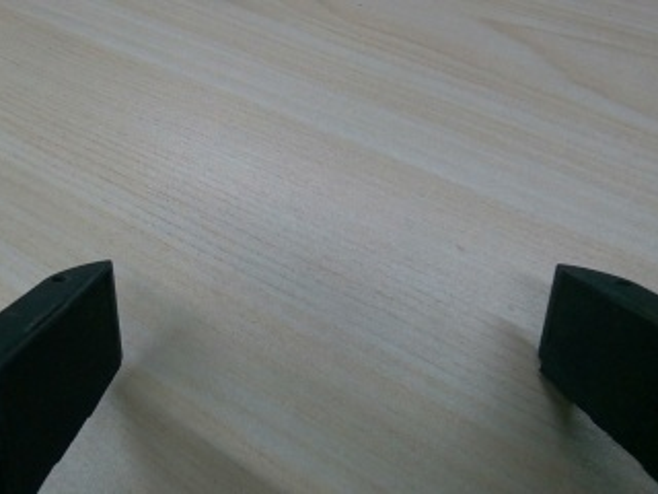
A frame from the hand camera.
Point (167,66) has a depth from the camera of 14.2 centimetres.
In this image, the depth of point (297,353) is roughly 10.1 centimetres.
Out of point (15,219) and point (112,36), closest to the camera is point (15,219).
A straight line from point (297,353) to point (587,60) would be 13.0 centimetres long.
